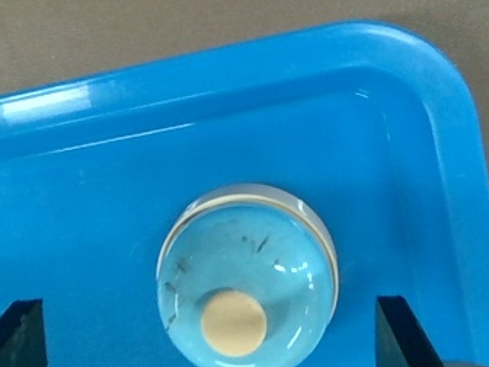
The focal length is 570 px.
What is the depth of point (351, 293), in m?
0.204
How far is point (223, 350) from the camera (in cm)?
16.6
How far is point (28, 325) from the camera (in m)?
0.139
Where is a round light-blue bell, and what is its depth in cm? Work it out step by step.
Location: (245, 281)
Edges: (157, 283), (338, 283)
Size in pixels = 338 - 157 = 181 px
Physical size: about 5.9 cm
Depth = focal length * physical size / size in pixels = 570 * 5.9 / 181 = 18.6 cm
